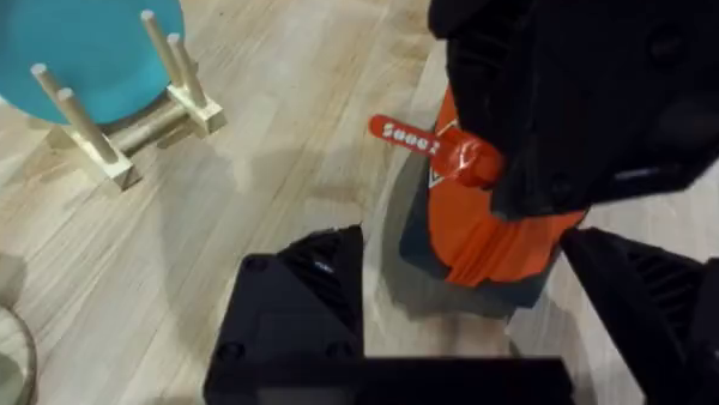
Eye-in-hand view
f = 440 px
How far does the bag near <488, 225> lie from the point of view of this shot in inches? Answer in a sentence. In camera coordinates, the bag near <488, 225> has a depth of 7.2 inches.
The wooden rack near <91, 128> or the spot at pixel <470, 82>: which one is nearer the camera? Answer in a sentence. Of the two, the wooden rack near <91, 128> and the spot at pixel <470, 82>, the one nearest the camera is the spot at pixel <470, 82>.
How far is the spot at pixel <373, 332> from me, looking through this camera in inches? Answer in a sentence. From the lens, the spot at pixel <373, 332> is about 9.6 inches away.
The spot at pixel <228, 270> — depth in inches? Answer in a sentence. Looking through the camera, the spot at pixel <228, 270> is about 10.2 inches away.
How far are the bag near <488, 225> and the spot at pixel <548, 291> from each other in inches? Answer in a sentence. The spot at pixel <548, 291> lies at a distance from the bag near <488, 225> of about 4.3 inches.
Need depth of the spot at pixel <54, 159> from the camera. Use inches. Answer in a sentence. The camera is separated from the spot at pixel <54, 159> by 11.4 inches.
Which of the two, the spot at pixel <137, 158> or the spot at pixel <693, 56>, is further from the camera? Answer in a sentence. Ranking the spot at pixel <137, 158> and the spot at pixel <693, 56> by depth, the farther comes out as the spot at pixel <137, 158>.
